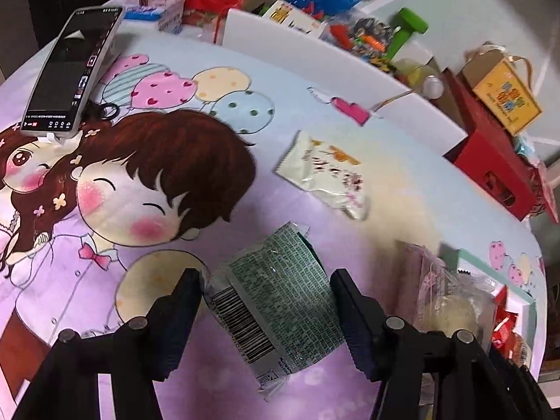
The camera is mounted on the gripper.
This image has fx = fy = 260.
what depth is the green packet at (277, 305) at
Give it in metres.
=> Approximately 0.102 m.
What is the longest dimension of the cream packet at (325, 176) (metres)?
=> I'd put the cream packet at (325, 176) at 0.082 m.
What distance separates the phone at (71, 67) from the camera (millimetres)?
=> About 175 mm.
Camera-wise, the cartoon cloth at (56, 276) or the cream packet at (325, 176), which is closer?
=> The nearer one is the cartoon cloth.
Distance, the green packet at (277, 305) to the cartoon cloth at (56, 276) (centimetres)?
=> approx 16.2 cm
